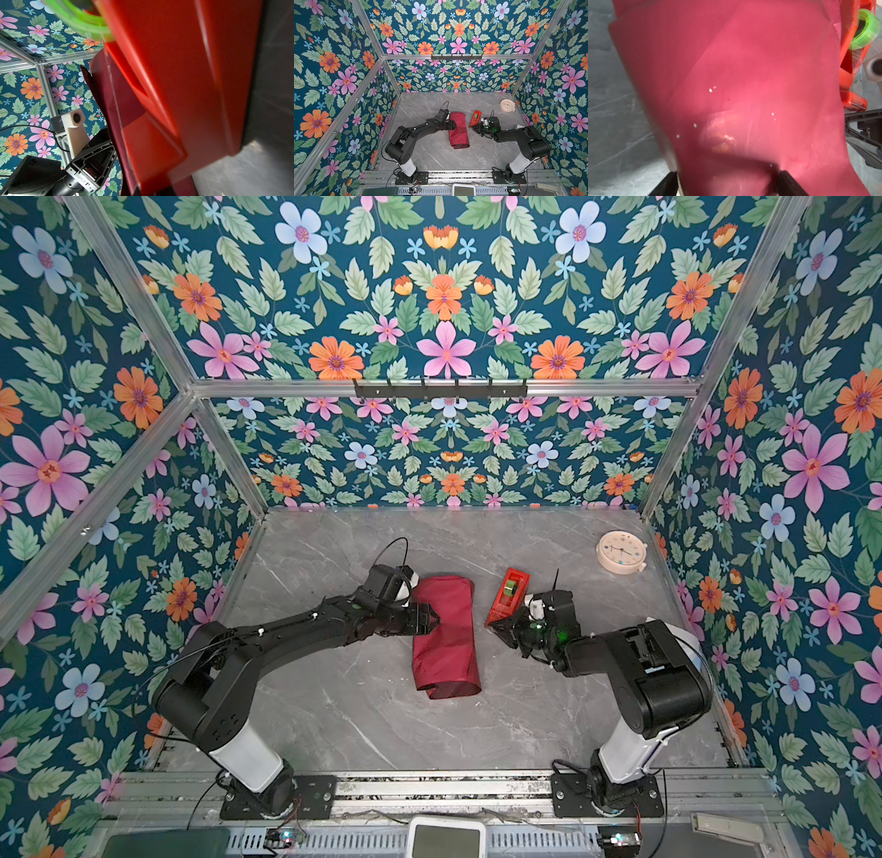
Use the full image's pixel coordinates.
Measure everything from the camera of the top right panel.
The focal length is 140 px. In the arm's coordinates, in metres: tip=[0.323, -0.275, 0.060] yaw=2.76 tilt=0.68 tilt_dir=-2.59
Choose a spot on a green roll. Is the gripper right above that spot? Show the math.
Green roll: pixel (863, 29)
Spot straight below the gripper: (728, 180)
Error right in the image ≈ 0.163 m
Error up in the image ≈ 0.126 m
Image right, in the arm's axes = (cos(yaw), sin(yaw)) = (cos(2.76), sin(2.76)) = (-0.928, 0.372)
Image up, in the arm's axes = (-sin(yaw), cos(yaw)) = (-0.372, -0.928)
Move = error right × image right + error up × image up = 0.163 × (-0.928, 0.372) + 0.126 × (-0.372, -0.928) = (-0.198, -0.056) m
Goal = tip + move = (0.323, -0.275) + (-0.198, -0.056) = (0.125, -0.331) m
Length of the move = √((-0.198)² + (-0.056)²) = 0.206 m
Lined up (within 0.02 m)? 0.206 ≥ 0.02, so no
